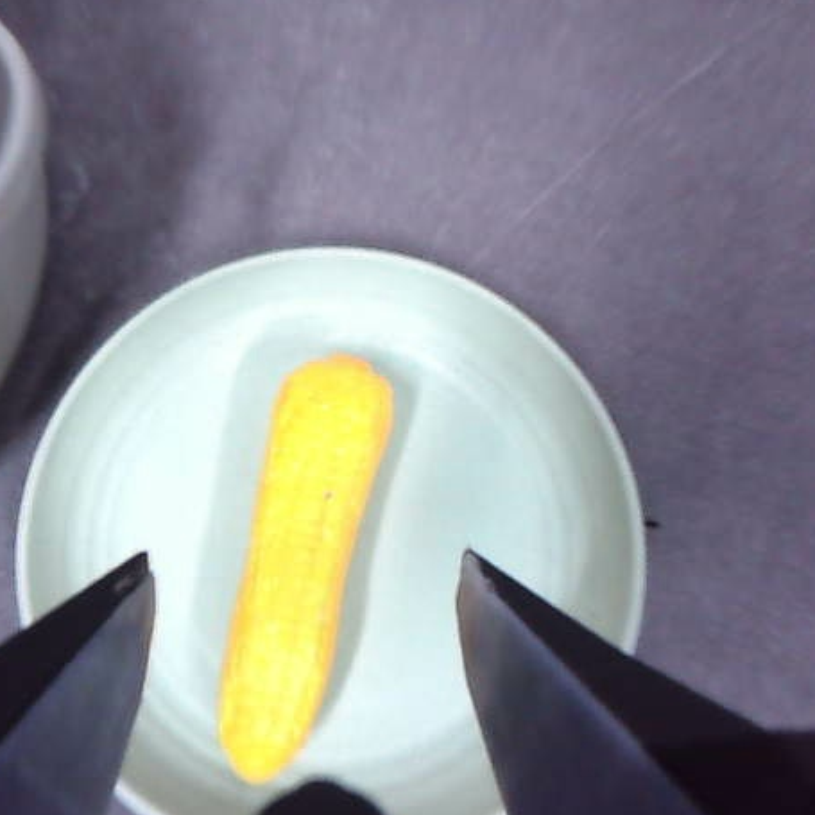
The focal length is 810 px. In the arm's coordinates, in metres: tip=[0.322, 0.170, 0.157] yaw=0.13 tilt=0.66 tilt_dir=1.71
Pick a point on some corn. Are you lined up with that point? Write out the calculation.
Corn: pixel (305, 554)
Spot straight below the gripper: (306, 611)
Error right in the image: about -0.001 m
Error up in the image: about 0.017 m
Image right, in the arm's axes = (cos(yaw), sin(yaw)) = (cos(0.13), sin(0.13)) = (0.992, 0.130)
Image up, in the arm's axes = (-sin(yaw), cos(yaw)) = (-0.130, 0.992)
Move = error right * image right + error up * image up = -0.001 * (0.992, 0.130) + 0.017 * (-0.130, 0.992) = (-0.003, 0.017) m
Goal = tip + move = (0.322, 0.170) + (-0.003, 0.017) = (0.319, 0.187) m
Length of the move = sqrt((-0.003)^2 + 0.017^2) = 0.017 m
Lined up (within 0.02 m)? 0.017 < 0.02, so yes
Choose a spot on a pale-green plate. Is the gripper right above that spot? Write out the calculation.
Pale-green plate: pixel (529, 439)
Spot straight below the gripper: (306, 611)
Error right in the image: about 0.076 m
Error up in the image: about 0.061 m
Image right, in the arm's axes = (cos(yaw), sin(yaw)) = (cos(0.13), sin(0.13)) = (0.992, 0.130)
Image up, in the arm's axes = (-sin(yaw), cos(yaw)) = (-0.130, 0.992)
Move = error right * image right + error up * image up = 0.076 * (0.992, 0.130) + 0.061 * (-0.130, 0.992) = (0.067, 0.070) m
Goal = tip + move = (0.322, 0.170) + (0.067, 0.070) = (0.389, 0.240) m
Length of the move = sqrt(0.067^2 + 0.070^2) = 0.097 m
Lined up (within 0.02 m)? 0.097 >= 0.02, so no
